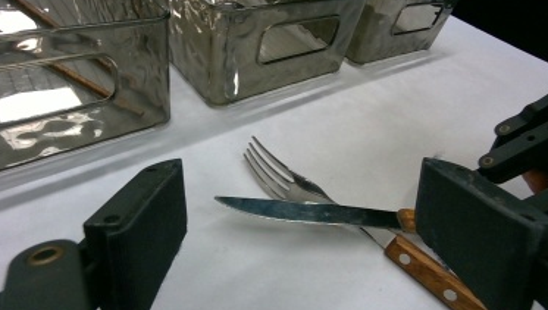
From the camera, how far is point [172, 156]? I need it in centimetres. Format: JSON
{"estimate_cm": 20.2}
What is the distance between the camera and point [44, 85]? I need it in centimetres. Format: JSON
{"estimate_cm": 21.9}
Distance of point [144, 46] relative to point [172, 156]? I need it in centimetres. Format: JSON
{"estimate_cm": 6.7}
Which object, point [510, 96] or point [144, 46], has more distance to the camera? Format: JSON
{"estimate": "point [510, 96]"}
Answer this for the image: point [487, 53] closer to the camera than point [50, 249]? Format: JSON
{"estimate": false}
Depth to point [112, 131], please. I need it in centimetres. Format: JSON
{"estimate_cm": 19.5}
